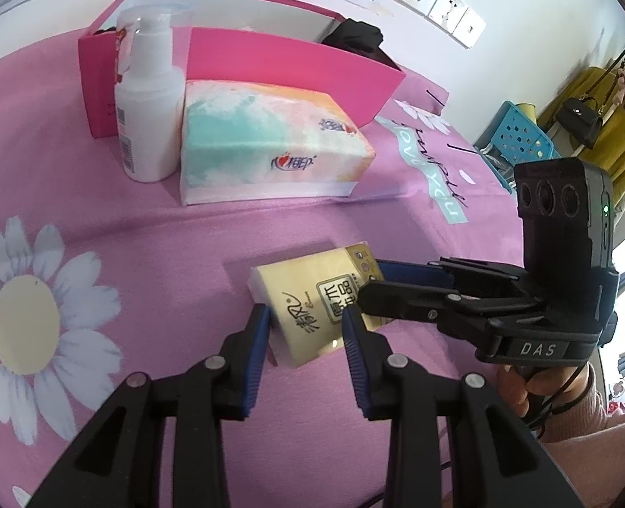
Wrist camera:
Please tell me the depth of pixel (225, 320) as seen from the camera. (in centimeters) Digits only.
13.3
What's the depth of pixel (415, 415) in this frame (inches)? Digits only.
2.2
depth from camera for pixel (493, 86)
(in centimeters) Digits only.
50.3
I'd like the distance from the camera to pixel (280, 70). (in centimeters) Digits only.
17.1
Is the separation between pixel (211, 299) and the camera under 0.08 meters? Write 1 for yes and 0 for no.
0
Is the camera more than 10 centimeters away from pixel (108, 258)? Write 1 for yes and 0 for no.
1
